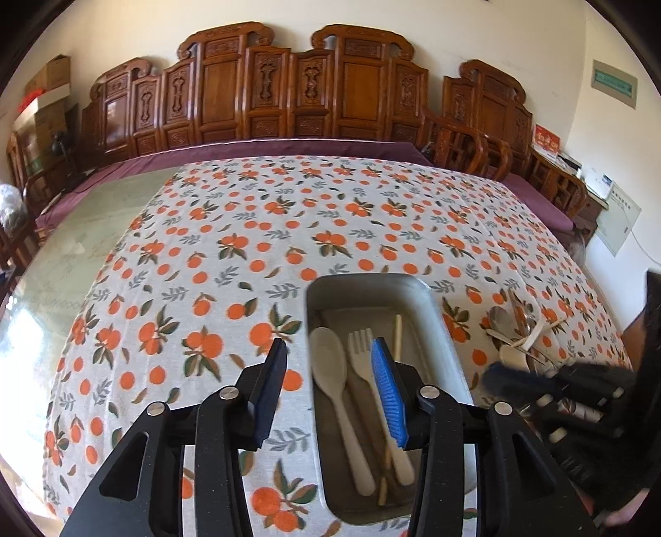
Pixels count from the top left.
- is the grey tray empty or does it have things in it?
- it has utensils in it
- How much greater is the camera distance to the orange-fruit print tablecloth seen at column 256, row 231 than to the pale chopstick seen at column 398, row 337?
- 4.4 in.
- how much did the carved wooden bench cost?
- the photo can't tell you what the bench cost.
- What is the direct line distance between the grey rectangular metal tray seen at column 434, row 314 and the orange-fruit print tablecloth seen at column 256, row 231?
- 10.7 in.
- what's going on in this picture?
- black robot grippers are over a table with a fruit-print cloth, where a grey tray holds some utensils and more utensils lie to the right, with carved wooden seating behind.
